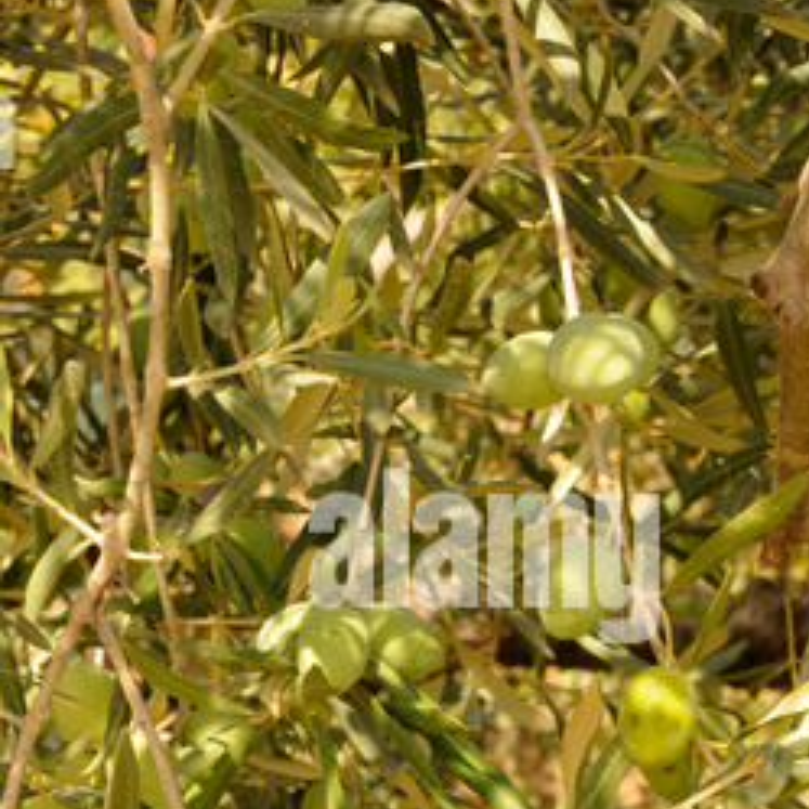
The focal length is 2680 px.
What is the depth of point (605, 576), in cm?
52.4
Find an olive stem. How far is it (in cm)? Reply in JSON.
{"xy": [527, 112], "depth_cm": 54.0}
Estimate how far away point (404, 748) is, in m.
0.56
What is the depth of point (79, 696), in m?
0.57
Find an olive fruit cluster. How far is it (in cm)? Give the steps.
Location: (579, 359)
Edge pixels: (485, 385), (674, 336)
Apparent size = sqrt((674 - 485)^2 + (385 - 336)^2) = 195 px
Actual size ≈ 3.7 cm
Distance = focal length * actual size / apparent size = 2680 * 3.7 / 195 = 50.9 cm
